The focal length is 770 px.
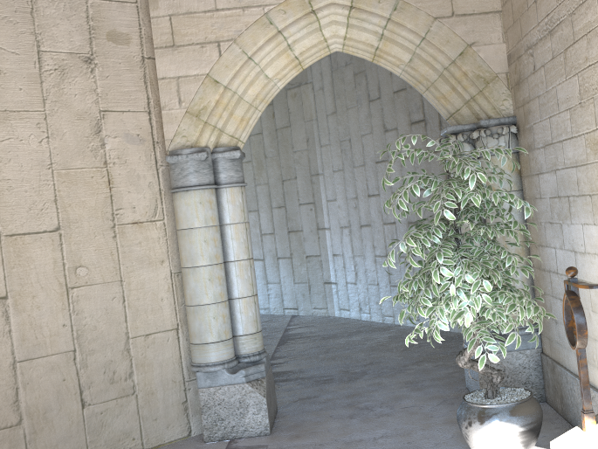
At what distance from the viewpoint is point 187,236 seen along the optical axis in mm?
4690

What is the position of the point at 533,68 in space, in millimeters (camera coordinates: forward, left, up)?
(4069, -1258, 836)

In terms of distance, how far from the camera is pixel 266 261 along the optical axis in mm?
10627

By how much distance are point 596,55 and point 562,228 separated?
1060 mm

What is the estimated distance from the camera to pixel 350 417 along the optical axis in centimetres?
484

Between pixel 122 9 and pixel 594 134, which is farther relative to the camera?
pixel 122 9

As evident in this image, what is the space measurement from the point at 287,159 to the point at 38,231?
5.91 metres

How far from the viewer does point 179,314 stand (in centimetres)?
488

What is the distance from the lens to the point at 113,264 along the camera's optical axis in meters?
4.63

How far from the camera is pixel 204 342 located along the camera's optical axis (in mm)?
4687

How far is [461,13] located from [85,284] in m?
2.74

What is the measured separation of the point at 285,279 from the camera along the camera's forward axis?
10.4 meters

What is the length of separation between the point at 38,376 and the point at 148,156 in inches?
56.2

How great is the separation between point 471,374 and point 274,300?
589cm

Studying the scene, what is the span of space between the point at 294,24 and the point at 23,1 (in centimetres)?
153

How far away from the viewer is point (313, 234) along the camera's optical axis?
981cm

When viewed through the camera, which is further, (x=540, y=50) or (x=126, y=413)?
(x=126, y=413)

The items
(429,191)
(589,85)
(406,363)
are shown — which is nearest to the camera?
(589,85)

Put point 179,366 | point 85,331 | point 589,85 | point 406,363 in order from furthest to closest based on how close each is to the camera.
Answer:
point 406,363, point 179,366, point 85,331, point 589,85

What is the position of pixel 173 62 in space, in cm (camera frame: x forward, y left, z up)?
(473, 76, 98)

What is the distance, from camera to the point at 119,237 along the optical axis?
466cm

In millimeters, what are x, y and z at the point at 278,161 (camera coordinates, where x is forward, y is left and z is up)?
(10228, 273, 835)

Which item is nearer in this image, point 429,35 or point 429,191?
point 429,191
